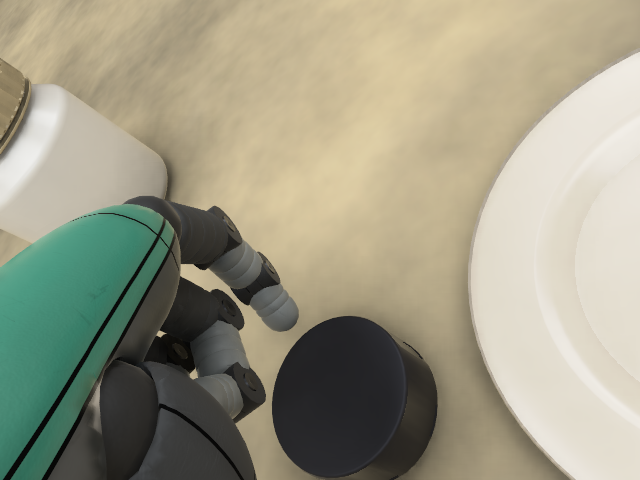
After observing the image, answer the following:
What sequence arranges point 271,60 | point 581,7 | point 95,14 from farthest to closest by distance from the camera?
point 95,14 → point 271,60 → point 581,7

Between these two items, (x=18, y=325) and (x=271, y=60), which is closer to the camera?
(x=18, y=325)

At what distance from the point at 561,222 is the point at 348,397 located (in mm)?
91

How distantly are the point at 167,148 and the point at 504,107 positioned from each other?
0.741 ft

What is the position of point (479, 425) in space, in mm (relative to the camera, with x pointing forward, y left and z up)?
(182, -51, -60)

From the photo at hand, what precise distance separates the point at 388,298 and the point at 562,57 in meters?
0.119

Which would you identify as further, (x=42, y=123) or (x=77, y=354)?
(x=42, y=123)

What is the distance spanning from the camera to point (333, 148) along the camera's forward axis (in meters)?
0.280

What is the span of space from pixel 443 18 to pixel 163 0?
0.996 feet

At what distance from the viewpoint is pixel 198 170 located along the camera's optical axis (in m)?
0.340

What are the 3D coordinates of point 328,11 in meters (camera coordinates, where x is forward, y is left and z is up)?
(0.335, -0.005, 0.135)

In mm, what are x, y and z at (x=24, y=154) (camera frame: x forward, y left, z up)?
(283, 148, 43)

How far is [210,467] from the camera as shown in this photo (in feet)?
0.322

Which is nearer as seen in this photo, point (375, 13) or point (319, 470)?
point (319, 470)

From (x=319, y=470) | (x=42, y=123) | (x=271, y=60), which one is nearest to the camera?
(x=319, y=470)

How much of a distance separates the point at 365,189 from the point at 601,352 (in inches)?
4.84

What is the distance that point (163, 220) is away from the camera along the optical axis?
0.439 feet

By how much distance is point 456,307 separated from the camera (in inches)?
8.05

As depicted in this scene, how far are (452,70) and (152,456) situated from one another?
0.715 ft

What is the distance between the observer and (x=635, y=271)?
0.560 feet

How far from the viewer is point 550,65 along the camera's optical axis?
227 mm

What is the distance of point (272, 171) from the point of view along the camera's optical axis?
0.981ft

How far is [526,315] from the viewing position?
176mm
